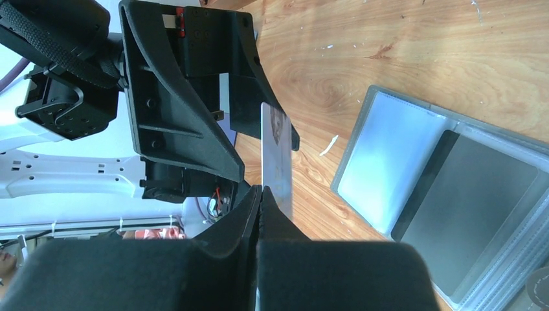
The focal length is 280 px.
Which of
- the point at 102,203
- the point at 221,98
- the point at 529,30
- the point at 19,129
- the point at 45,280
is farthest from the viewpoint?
the point at 102,203

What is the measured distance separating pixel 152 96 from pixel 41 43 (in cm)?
10.0

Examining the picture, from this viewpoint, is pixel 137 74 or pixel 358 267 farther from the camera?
pixel 137 74

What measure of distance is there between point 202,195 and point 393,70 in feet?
1.41

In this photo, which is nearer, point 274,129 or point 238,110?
point 274,129

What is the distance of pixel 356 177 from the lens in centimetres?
23.8

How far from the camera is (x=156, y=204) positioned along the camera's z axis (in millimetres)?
850

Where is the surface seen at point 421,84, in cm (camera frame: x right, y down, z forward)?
(10.9, -5.1, 20.2)

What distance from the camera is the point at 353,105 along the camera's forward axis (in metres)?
0.26

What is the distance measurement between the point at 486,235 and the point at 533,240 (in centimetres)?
1.8

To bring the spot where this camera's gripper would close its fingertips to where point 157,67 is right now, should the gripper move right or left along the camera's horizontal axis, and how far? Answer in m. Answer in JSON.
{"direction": "left", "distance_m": 0.062}

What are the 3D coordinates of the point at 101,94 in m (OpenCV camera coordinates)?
(-0.166, -0.058, 0.270)

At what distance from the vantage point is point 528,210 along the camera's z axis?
132 mm

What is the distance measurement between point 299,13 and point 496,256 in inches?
12.73

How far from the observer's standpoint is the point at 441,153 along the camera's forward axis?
173mm

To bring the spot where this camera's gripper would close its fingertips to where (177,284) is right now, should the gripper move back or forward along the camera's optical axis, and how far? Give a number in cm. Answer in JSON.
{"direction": "back", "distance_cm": 11.8}

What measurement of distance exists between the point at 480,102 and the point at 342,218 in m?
0.15

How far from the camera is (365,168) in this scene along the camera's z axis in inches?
9.03

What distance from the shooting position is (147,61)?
16.5cm

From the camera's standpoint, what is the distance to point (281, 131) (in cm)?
17.8

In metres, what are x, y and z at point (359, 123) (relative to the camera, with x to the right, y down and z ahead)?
(0.075, -0.026, 0.239)

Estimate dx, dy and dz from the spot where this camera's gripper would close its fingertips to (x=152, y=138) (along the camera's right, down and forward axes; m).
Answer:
(-0.078, -0.031, 0.046)

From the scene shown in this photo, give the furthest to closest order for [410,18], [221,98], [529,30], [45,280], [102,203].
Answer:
[102,203], [221,98], [410,18], [529,30], [45,280]

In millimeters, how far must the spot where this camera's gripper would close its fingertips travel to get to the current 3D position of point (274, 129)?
39

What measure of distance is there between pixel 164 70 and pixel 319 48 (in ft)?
0.65

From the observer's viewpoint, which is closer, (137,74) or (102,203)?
(137,74)

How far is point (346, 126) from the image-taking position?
26.8 cm
